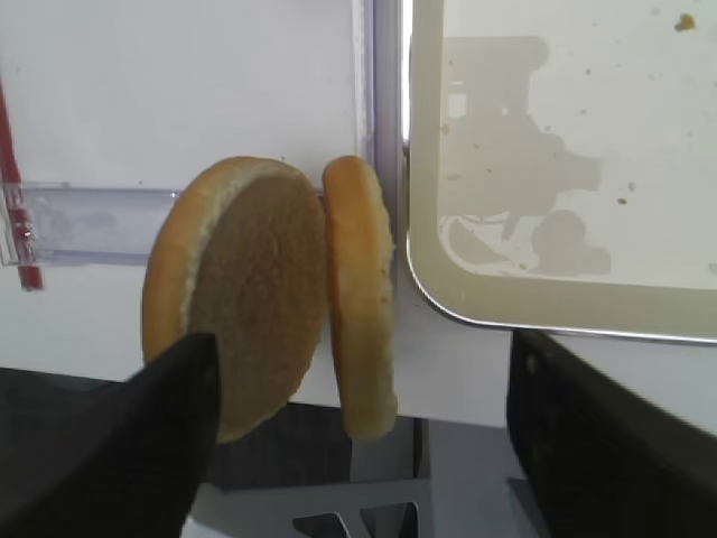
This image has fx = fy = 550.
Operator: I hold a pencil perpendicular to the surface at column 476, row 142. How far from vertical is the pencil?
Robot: 0 degrees.
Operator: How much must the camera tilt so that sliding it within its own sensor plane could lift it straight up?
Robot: 66 degrees.
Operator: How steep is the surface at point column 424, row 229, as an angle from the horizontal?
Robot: 25 degrees.
